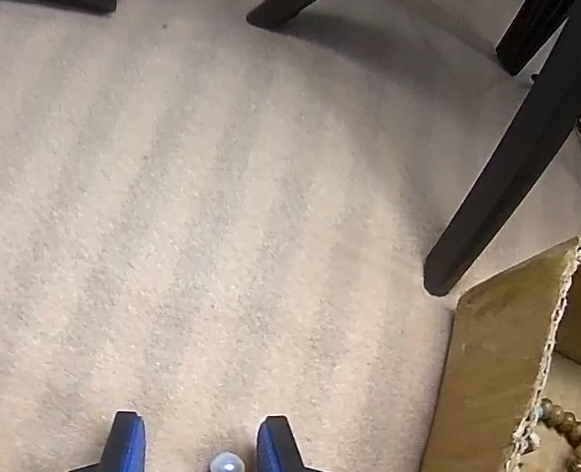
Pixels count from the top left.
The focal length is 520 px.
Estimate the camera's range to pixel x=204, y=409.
13.1 centimeters
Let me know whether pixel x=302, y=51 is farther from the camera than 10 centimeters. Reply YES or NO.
YES
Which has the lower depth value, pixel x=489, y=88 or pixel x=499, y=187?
pixel x=499, y=187
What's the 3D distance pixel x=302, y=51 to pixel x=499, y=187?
9.1 centimeters
